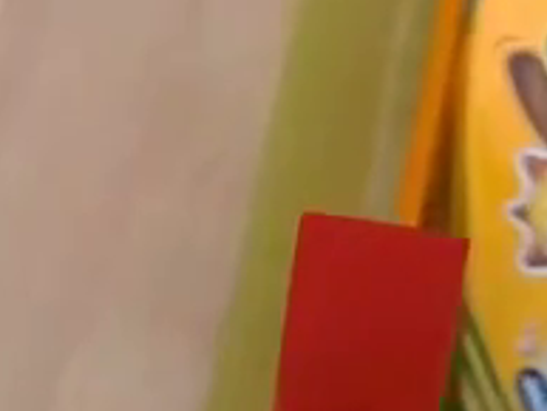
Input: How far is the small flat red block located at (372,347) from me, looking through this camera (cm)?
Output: 10.2 centimeters
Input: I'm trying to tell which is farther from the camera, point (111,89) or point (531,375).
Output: point (111,89)
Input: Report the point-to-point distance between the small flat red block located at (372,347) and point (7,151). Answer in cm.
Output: 10.2 centimeters
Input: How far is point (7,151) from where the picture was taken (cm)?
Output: 17.9 centimeters
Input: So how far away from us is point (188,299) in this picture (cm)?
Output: 16.1 centimeters
